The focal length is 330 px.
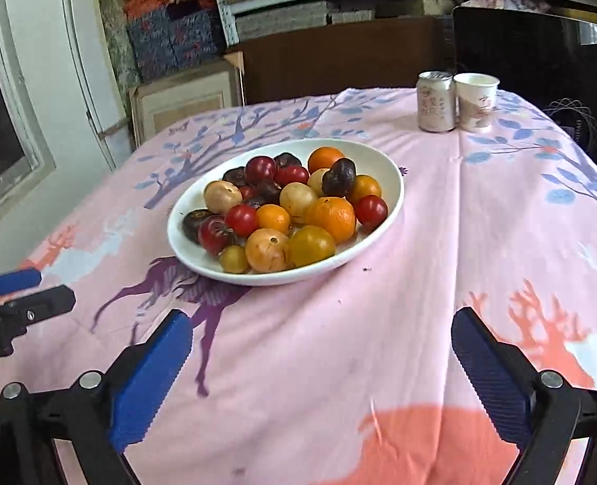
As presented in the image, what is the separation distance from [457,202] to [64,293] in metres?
0.363

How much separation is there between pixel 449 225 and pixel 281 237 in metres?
0.161

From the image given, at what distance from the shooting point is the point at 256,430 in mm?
185

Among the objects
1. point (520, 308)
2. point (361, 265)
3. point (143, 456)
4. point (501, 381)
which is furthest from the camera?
point (361, 265)

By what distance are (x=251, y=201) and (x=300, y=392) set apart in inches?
7.53

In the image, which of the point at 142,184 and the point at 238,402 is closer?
the point at 238,402

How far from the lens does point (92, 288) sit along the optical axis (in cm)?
33.4

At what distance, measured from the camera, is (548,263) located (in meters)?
0.219

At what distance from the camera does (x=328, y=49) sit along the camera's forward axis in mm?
1107

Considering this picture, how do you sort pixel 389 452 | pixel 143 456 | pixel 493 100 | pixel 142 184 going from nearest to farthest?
1. pixel 389 452
2. pixel 143 456
3. pixel 493 100
4. pixel 142 184

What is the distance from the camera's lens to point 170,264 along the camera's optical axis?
0.341m

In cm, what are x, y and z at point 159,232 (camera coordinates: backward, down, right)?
(-39.5, -1.1, -18.0)

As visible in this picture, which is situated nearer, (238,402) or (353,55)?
(238,402)

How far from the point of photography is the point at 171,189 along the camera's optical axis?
48.4 cm

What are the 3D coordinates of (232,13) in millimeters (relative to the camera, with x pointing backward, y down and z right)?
(-1116, -963, -302)

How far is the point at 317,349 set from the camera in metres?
0.227

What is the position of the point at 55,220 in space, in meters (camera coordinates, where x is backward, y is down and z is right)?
(-1.140, -0.073, -1.074)

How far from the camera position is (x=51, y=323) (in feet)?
0.968

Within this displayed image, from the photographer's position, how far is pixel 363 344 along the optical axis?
0.723ft

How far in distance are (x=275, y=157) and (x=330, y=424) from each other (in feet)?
1.093

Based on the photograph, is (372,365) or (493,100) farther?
(493,100)

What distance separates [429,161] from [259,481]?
397mm

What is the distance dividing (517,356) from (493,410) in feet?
0.056
